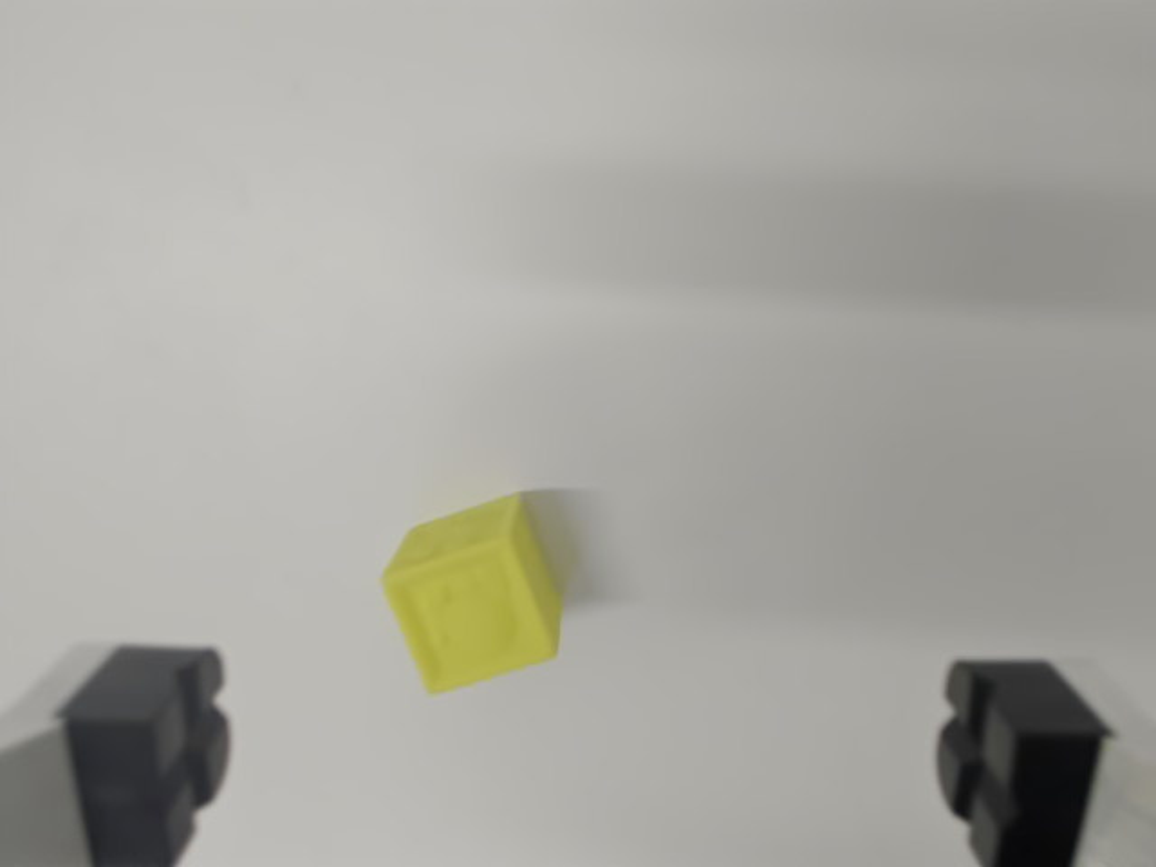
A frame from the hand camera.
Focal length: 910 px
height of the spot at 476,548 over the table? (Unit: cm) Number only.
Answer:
4.9
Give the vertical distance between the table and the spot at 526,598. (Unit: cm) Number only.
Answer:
5.2
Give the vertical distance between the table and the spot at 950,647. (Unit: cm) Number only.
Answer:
0.0
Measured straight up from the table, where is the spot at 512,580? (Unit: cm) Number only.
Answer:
5.1
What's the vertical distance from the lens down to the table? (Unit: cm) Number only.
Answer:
38.2
